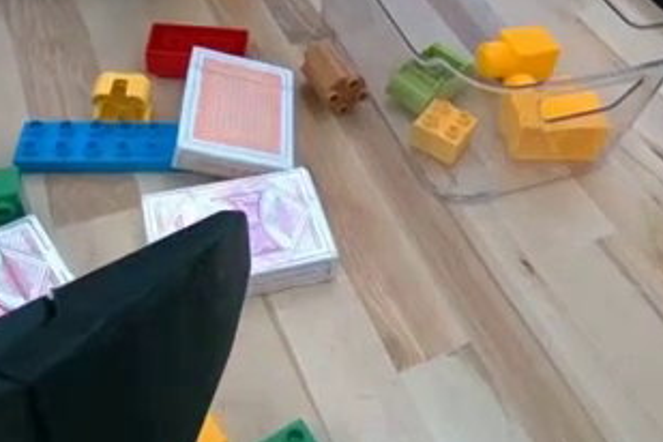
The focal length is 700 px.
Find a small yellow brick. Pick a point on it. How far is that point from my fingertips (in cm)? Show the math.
Where the fingertips would meet: at (502, 241), depth ≈ 10.9 cm
Small yellow brick: at (445, 123), depth ≈ 40.9 cm
Forward = object depth − fingertip depth = 40.9 − 10.9 = 30.0 cm
Right of the fingertips ≈ -0.4 cm
Down from the fingertips ≈ -1.8 cm
Straight-line distance = √(forward² + right² + down²) = √(30.0² + (-0.4)² + (-1.8)²) = 30.1 cm
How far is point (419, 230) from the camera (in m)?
0.418
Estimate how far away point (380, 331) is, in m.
0.365
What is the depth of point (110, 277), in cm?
8.0
